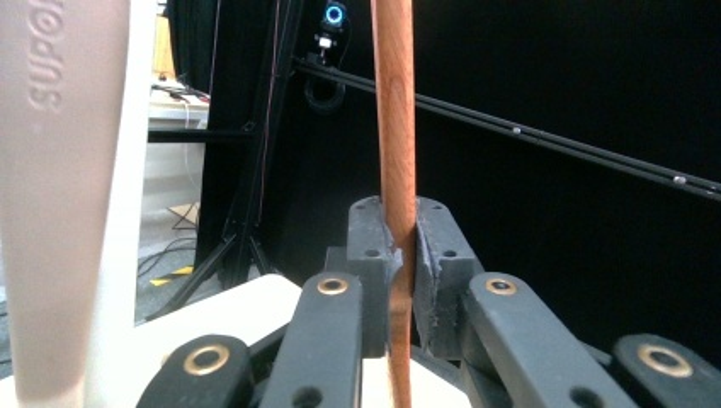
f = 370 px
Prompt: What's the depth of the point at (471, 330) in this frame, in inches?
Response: Approximately 2.9in.

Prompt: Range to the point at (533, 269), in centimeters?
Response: Somewhere near 110.6cm.

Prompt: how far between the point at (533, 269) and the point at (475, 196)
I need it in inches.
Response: It comes to 10.9in.

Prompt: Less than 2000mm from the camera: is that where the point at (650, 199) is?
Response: yes

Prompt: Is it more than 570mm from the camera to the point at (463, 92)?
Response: yes

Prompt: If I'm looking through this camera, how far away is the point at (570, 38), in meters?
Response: Somewhere near 0.966m.

